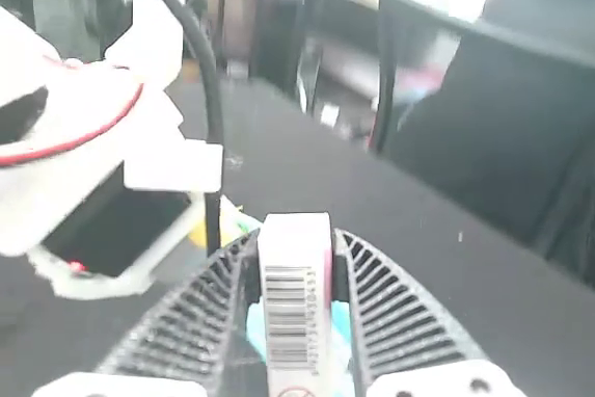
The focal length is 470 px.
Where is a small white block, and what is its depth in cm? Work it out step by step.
Location: (296, 302)
Endpoints: (264, 313), (330, 313)
Apparent size = 330 - 264 = 66 px
Actual size: about 1.7 cm
Depth = focal length * actual size / apparent size = 470 * 1.7 / 66 = 12.1 cm
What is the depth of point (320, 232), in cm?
12.0
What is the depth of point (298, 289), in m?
0.117
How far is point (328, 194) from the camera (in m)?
0.513
